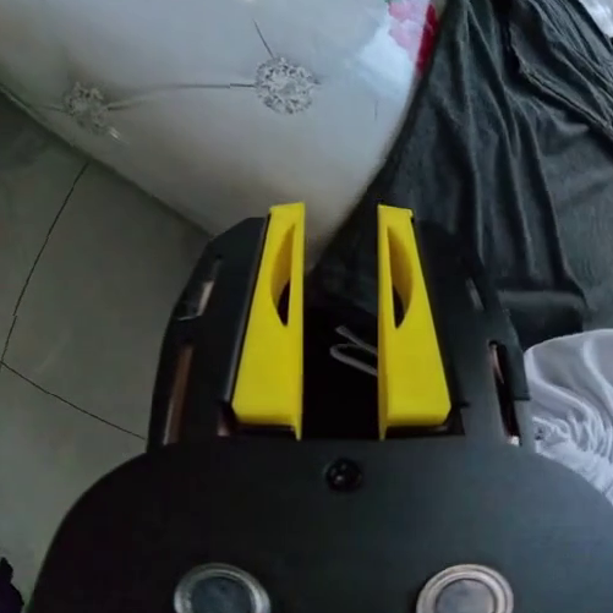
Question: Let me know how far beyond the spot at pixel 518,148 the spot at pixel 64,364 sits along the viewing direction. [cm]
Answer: approximately 63.3 cm

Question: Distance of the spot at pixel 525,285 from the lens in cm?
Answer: approximately 24.7 cm

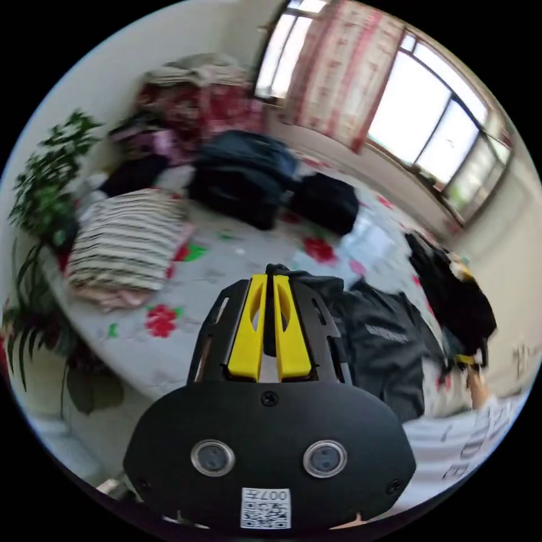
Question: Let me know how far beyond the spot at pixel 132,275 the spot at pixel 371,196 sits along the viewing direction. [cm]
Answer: approximately 86.7 cm

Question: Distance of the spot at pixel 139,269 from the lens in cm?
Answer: approximately 29.8 cm

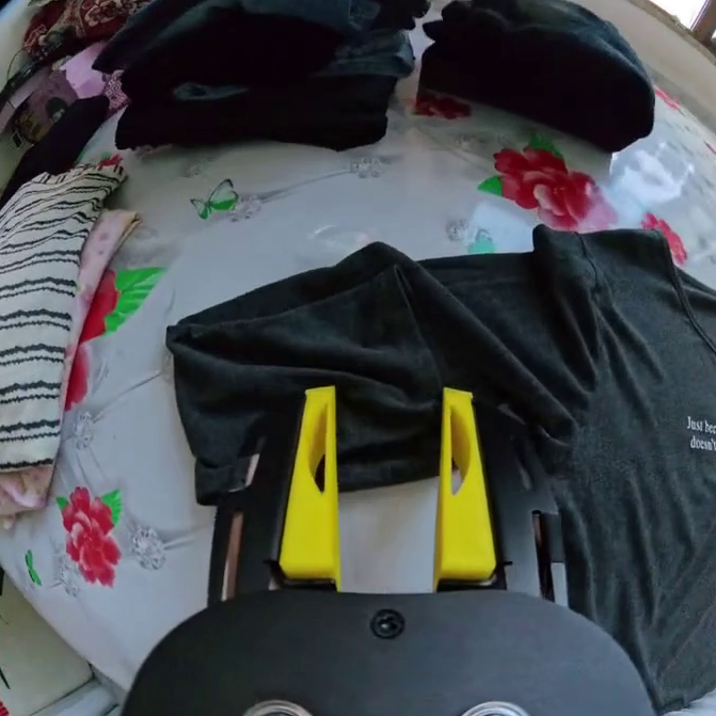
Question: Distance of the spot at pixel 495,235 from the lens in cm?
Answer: approximately 22.1 cm

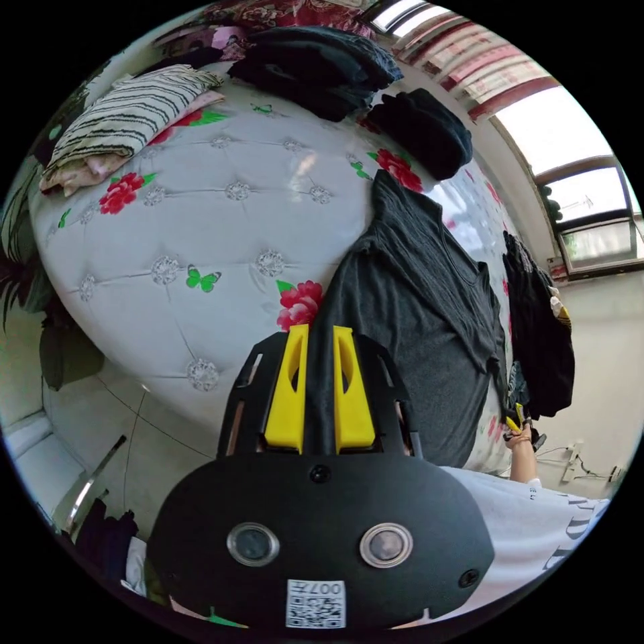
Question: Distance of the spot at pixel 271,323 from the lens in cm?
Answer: approximately 20.0 cm

